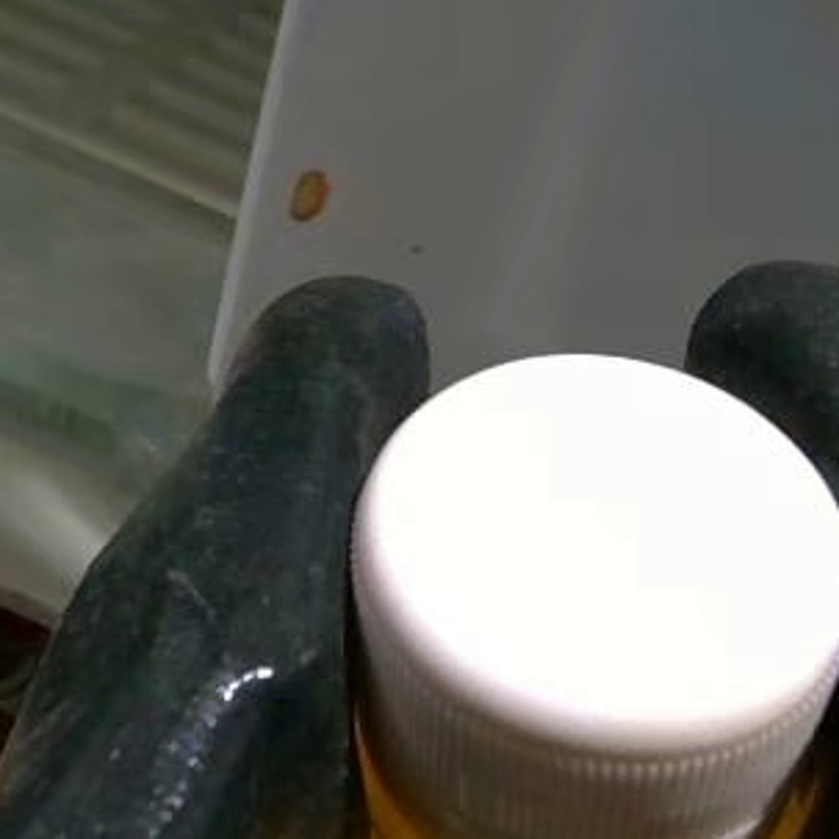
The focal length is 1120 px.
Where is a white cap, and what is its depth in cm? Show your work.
Location: (605, 563)
Opposite edges: (357, 508), (810, 734)
Size in the image = sqrt((810 - 357)**2 + (734 - 508)**2) = 506 px
Real size ~ 2.7 cm
Depth = focal length * real size / size in the image = 1120 * 2.7 / 506 = 6.0 cm
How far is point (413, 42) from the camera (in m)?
0.25
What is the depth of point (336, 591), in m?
0.06
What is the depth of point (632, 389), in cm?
7.1
